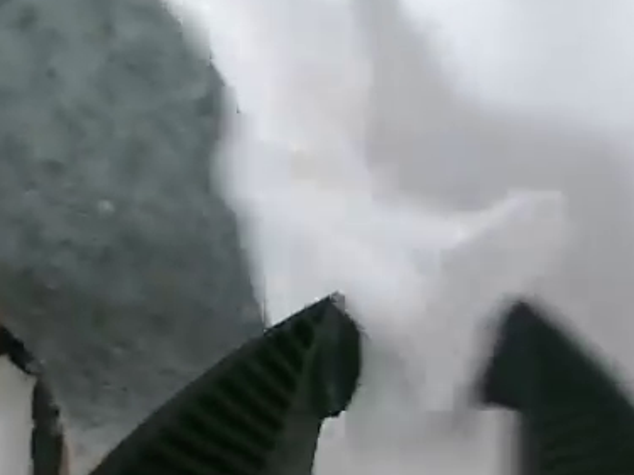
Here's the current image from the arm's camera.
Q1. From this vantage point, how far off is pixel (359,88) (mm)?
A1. Close to 133 mm.

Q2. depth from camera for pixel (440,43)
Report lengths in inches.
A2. Estimated at 4.9 in.

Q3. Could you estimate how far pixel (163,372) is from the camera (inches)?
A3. Maybe 7.1 in.

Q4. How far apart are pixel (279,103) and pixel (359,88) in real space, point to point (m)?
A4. Around 0.015 m.

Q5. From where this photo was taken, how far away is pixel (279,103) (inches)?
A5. Approximately 5.5 in.

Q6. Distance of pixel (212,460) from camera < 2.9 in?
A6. no

